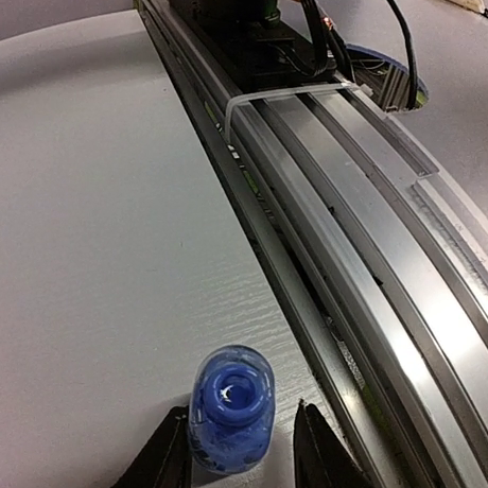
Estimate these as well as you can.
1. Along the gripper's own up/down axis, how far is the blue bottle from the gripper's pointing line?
1in up.
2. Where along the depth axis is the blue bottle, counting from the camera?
3in.
